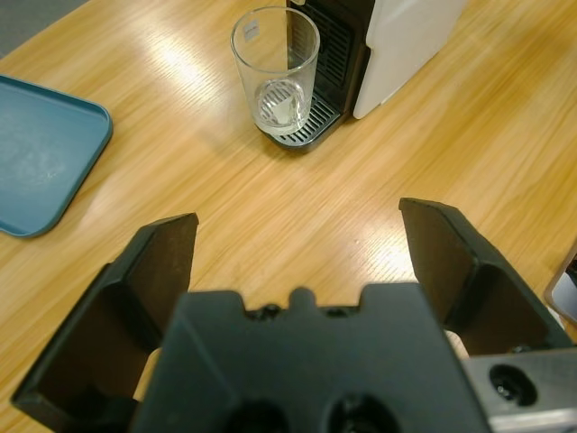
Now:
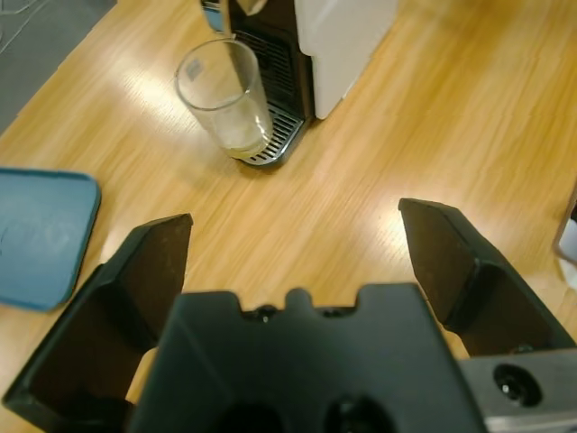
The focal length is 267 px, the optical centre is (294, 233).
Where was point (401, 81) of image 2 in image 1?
[439, 104]
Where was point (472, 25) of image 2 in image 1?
[513, 72]
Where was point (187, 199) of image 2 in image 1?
[204, 161]
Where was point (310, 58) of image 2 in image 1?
[370, 51]
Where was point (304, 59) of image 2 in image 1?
[363, 51]
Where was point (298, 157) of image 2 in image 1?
[325, 149]
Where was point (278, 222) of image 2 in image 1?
[291, 206]
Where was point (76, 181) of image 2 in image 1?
[88, 113]
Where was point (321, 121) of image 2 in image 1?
[356, 120]
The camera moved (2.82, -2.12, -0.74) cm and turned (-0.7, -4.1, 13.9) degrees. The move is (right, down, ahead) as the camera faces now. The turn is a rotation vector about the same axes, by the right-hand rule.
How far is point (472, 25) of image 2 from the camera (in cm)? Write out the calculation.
Match in image 1: (513, 72)
Lens distortion: small
Corrected for the turn = (513, 72) rotated by (0.7, 4.1, -13.9) degrees = (499, 4)
Disparity in x = 499 - 472 = 27 px
Pixels from centre = 499 - 294 = 205 px
Depth = (focal length × move right - pixels from centre × move ahead) / disparity = (267 × 2.82 - 205 × (-0.74)) / 27 = (752.94 - (-151.7)) / 27 = 904.64 / 27 = 33.5 cm
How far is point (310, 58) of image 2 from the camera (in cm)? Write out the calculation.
Match in image 1: (370, 51)
Lens distortion: small
Corrected for the turn = (370, 51) rotated by (0.7, 4.1, -13.9) degrees = (344, 27)
Disparity in x = 344 - 310 = 34 px
Pixels from centre = 344 - 294 = 50 px
Depth = (focal length × move right - pixels from centre × move ahead) / disparity = (267 × 2.82 - 50 × (-0.74)) / 34 = (752.94 - (-37)) / 34 = 789.94 / 34 = 23.2 cm
